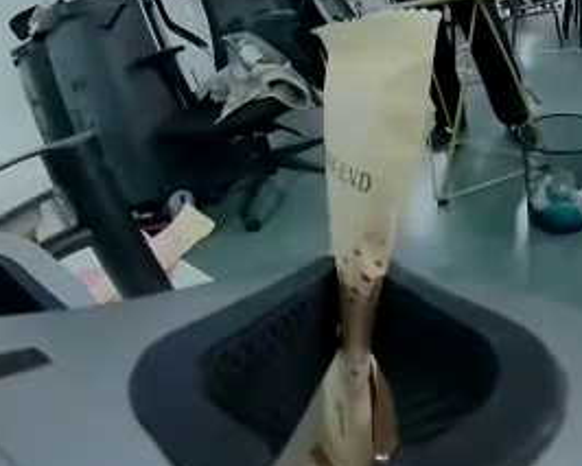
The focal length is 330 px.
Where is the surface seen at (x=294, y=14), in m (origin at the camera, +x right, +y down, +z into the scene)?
(-0.020, -0.856, 1.133)

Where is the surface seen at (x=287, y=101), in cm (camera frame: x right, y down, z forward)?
(-2.2, -43.6, 107.2)

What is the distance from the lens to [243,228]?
1.368 m

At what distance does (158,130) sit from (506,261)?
4.509 ft

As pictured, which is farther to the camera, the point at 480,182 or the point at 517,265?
the point at 480,182

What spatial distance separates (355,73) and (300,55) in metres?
1.346

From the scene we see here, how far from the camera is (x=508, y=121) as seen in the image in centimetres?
112.1

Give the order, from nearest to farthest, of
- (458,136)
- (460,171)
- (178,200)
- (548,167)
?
(548,167)
(460,171)
(458,136)
(178,200)

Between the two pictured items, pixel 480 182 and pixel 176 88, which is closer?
pixel 480 182

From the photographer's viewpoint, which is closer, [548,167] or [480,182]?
[548,167]

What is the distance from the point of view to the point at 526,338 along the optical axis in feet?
0.244

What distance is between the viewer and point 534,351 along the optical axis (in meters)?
0.073

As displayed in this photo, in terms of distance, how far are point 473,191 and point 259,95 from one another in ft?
2.643

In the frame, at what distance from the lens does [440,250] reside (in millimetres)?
892

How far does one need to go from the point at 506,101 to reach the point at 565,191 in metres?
0.580

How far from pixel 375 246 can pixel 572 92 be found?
1881 mm

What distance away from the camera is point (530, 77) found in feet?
4.898

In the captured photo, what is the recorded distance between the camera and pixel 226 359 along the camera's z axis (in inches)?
3.41

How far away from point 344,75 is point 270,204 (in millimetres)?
1360

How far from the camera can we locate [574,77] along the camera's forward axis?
1.291m

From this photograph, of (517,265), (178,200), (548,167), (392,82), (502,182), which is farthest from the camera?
(178,200)

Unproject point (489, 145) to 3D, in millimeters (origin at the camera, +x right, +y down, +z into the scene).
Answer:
(811, -316, 1178)

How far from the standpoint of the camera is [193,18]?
4.559 feet
